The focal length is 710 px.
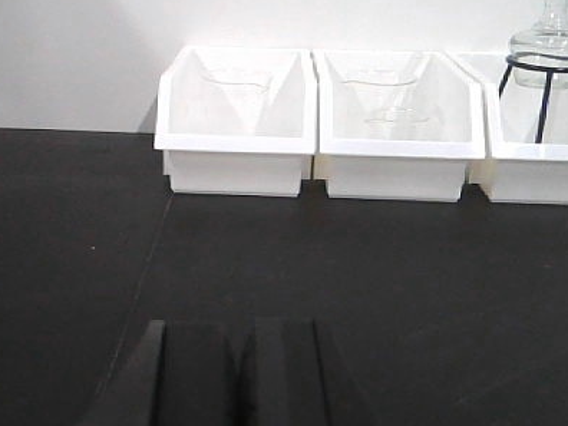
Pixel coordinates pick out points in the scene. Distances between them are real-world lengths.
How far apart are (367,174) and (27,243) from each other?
0.316m

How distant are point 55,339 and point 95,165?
1.094 feet

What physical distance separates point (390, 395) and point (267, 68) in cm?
49.9

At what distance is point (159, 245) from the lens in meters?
0.581

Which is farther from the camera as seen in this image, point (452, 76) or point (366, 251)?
point (452, 76)

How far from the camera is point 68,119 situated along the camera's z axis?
0.862 metres

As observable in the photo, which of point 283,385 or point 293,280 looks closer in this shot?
point 283,385

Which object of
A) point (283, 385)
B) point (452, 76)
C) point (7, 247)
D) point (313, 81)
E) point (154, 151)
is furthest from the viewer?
point (154, 151)

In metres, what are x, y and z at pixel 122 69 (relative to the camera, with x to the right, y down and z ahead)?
(-0.194, -0.173, 0.842)

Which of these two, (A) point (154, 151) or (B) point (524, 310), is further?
(A) point (154, 151)

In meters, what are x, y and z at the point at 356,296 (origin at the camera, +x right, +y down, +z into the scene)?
(0.052, 0.060, 0.523)

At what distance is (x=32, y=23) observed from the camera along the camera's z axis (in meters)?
0.816

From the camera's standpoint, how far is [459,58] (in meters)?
0.833

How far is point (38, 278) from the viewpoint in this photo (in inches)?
20.51

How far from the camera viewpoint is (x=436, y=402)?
16.39 inches

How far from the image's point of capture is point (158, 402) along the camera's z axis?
0.304 feet

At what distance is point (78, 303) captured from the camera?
49.1 cm

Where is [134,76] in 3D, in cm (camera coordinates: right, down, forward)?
(-18.1, -16.6, 84.7)

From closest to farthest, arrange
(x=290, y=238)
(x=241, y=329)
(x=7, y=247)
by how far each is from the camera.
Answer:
(x=241, y=329)
(x=7, y=247)
(x=290, y=238)

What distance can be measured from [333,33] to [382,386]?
51.8 cm

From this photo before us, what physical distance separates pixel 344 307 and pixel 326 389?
16.33 inches

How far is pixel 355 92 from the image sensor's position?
83.1cm

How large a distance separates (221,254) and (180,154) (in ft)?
0.453
